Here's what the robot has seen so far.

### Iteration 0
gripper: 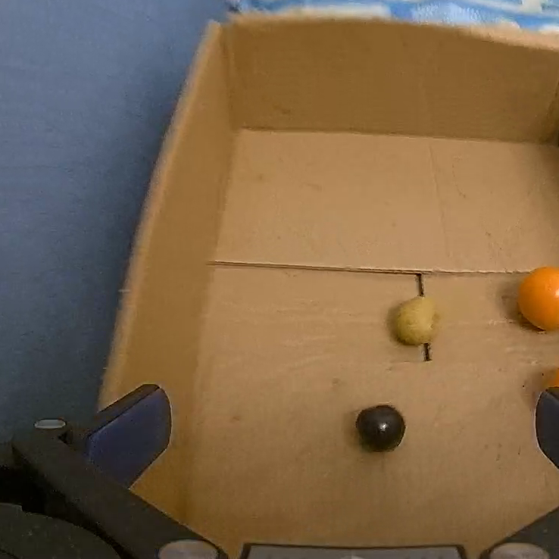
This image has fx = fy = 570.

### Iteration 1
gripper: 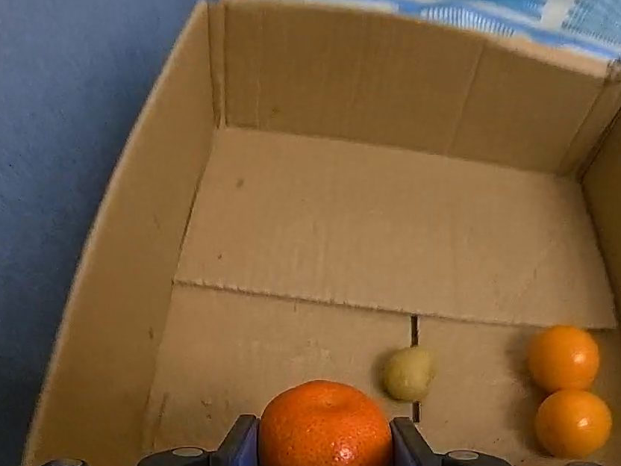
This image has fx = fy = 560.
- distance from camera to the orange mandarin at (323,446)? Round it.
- around 5 inches
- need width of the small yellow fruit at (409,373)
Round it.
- around 1 inch
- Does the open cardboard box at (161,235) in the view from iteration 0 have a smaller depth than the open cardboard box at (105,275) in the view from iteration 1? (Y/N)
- N
